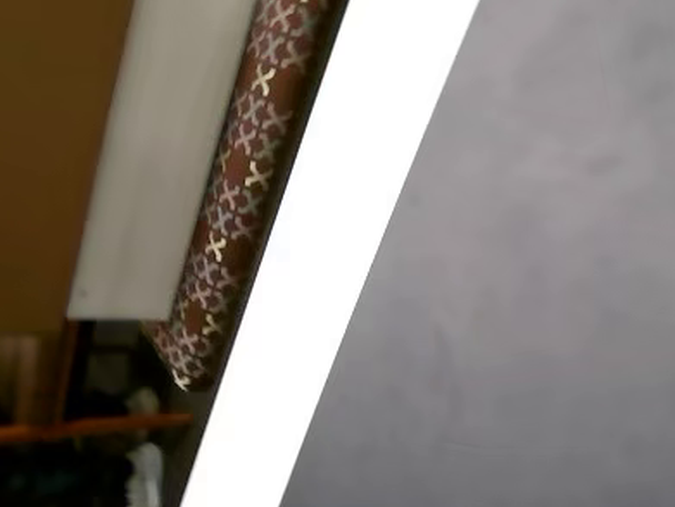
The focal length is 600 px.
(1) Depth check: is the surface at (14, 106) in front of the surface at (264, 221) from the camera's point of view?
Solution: yes
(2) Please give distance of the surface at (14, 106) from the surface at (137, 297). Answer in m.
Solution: It comes to 0.236 m.
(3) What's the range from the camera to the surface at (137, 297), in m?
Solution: The surface at (137, 297) sits about 0.692 m away.
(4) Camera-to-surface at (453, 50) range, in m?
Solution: 0.247 m or so.
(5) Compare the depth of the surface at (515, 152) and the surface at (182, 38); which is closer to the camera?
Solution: The surface at (515, 152) is closest.
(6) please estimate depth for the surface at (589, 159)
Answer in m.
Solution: Depth: 0.197 m.
